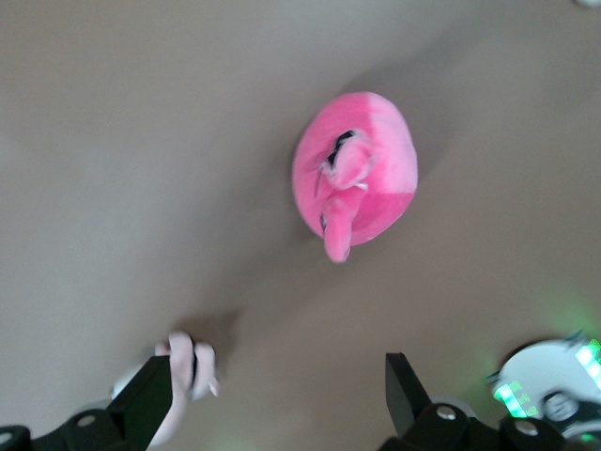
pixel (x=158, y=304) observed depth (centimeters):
64.9
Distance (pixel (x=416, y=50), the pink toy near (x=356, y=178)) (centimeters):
22.4
